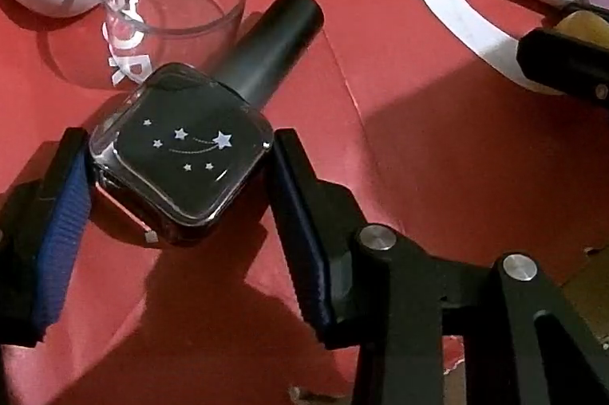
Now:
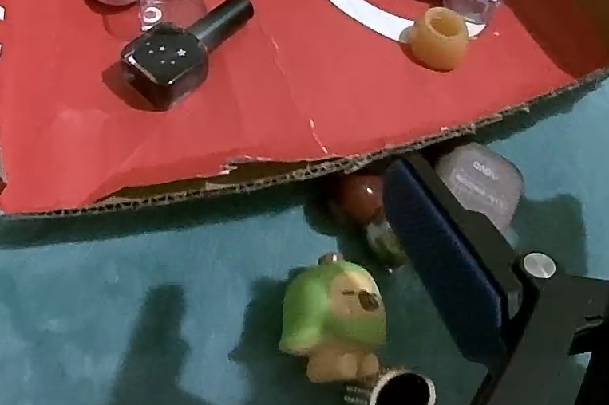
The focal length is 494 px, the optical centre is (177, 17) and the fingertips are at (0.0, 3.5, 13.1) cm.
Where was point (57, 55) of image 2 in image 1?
out of view
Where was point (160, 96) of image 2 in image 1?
[181, 236]
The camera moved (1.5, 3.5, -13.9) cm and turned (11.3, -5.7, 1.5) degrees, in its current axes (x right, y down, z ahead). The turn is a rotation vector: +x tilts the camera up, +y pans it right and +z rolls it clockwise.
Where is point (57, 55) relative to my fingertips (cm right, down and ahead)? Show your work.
Match in image 1: out of view, so can't triangulate
Estimated depth ≈ 25.2 cm
Right of the camera ≈ -6.3 cm
Down from the camera ≈ 2.0 cm
Offset = (right, down, depth) − fingertips = (-6.3, 2.0, 25.2) − (0.0, 3.5, 13.1) = (-6.3, -1.5, 12.1) cm
Would closing now pinch that exact spot? no
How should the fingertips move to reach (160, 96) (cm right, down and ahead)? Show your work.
Match in image 1: (181, 236)
Lens distortion: noticeable, but triangulation still works here
With the camera's turn undone = (181, 236) rotated by (-11.3, 5.7, -1.5) degrees = (242, 367)
Shift in y = 367 − 96 = 271 px
Pixels from centre = 367 − 17 = 350 px
Depth = (focal length × move down − pixels from centre × move ahead) ÷ shift = (494 × 3.5 − 350 × (-13.9)) ÷ 271 = (1729 − (-4865)) ÷ 271 = 6594 ÷ 271 = 24.3 cm
Right of the camera = (x − centre x) × depth ÷ focal length = (160 − 177) × 24.3 ÷ 494 = -0.8 cm
Down from the camera = (y − centre y) × depth ÷ focal length = (96 − 17) × 24.3 ÷ 494 = 3.9 cm
Offset = (right, down, depth) − fingertips = (-0.8, 3.9, 24.3) − (0.0, 3.5, 13.1) = (-0.8, 0.4, 11.2) cm
Would closing now pinch that exact spot? no
